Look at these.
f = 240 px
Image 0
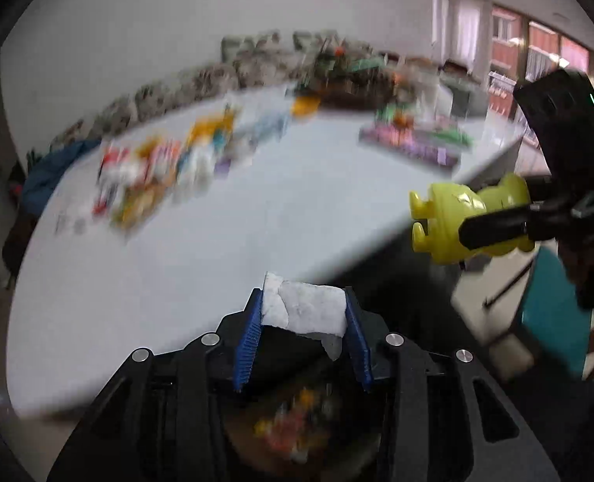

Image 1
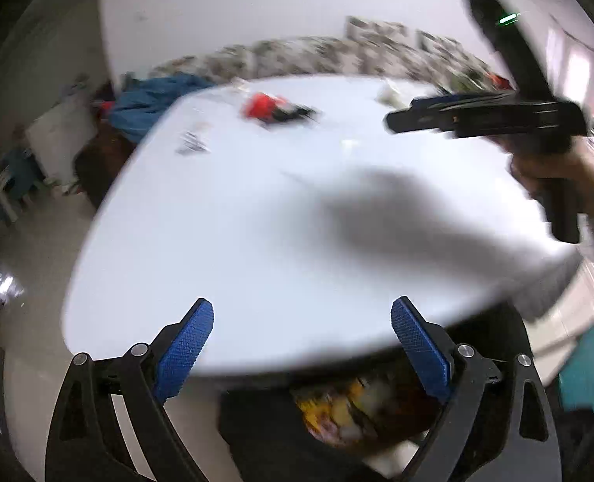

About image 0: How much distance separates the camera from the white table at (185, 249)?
Estimated at 22.9 cm.
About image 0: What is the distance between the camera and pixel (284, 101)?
It's roughly 57.7 cm from the lens.
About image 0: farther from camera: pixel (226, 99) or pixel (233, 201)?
Looks like pixel (226, 99).
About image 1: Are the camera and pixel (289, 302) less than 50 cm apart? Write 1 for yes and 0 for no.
1
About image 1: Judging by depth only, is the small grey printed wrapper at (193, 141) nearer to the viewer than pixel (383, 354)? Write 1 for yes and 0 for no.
0
